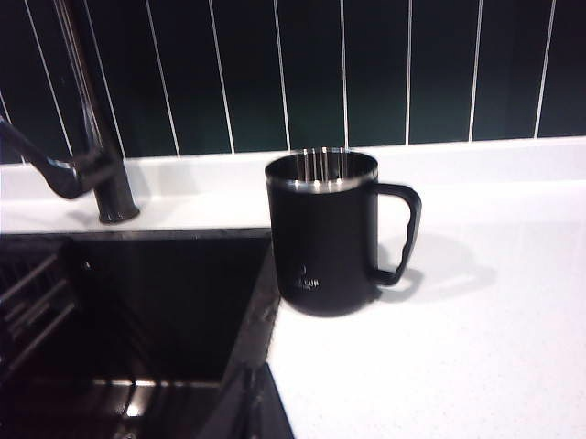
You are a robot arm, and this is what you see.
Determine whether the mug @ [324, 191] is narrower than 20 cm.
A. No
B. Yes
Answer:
B
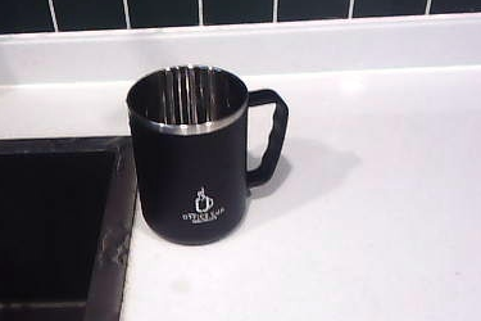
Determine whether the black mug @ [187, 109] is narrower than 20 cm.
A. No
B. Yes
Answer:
B
